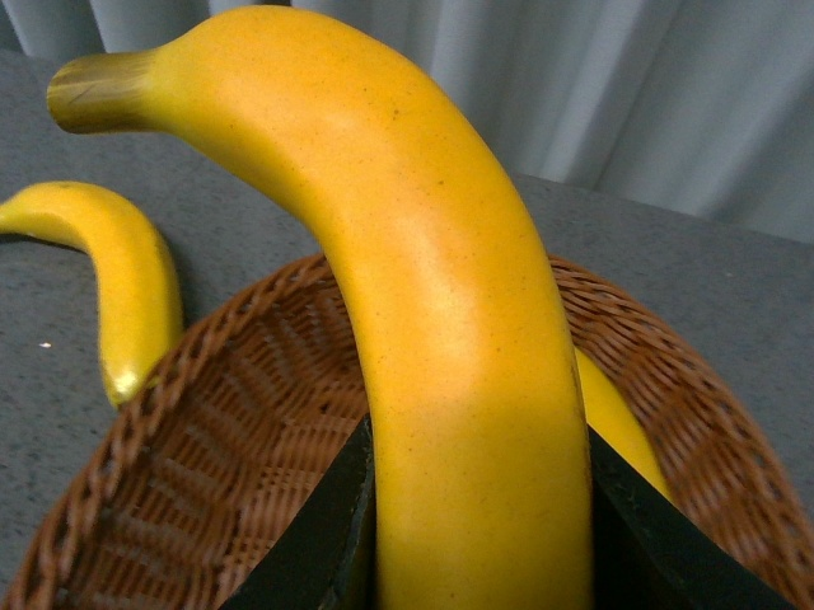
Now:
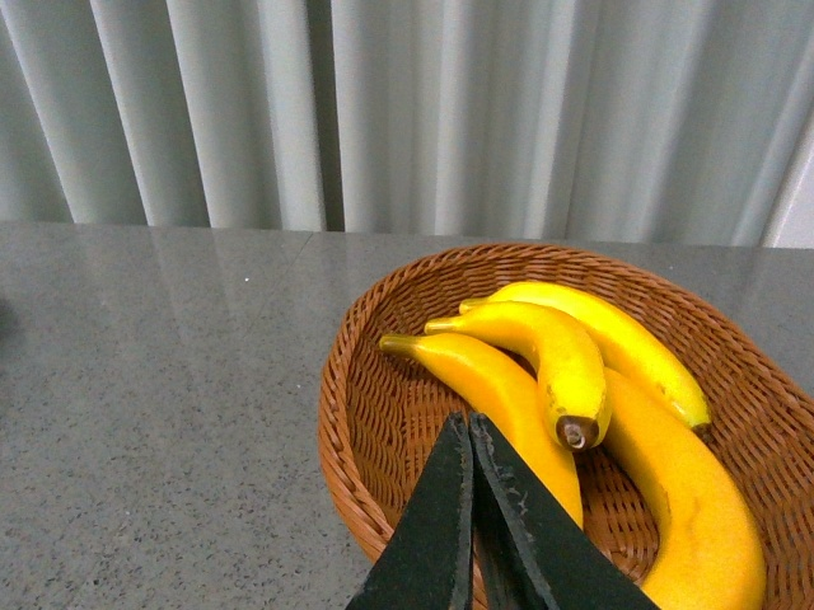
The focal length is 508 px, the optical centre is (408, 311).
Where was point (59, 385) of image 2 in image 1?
out of view
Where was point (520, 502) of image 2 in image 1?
on the gripper
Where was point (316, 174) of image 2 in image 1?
hidden
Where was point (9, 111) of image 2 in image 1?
out of view
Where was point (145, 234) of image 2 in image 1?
[12, 71]
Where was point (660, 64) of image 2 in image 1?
out of view
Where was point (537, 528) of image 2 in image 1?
on the gripper
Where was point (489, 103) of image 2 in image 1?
out of view
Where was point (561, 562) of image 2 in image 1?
on the gripper
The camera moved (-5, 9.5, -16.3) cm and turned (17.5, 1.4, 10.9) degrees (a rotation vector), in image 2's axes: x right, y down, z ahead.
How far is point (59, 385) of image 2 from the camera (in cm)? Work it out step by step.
In image 1: out of view, so can't triangulate
Depth ≈ 36.8 cm
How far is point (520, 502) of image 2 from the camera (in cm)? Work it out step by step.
In image 1: it moves with the camera, so can't triangulate
Depth ≈ 7.3 cm
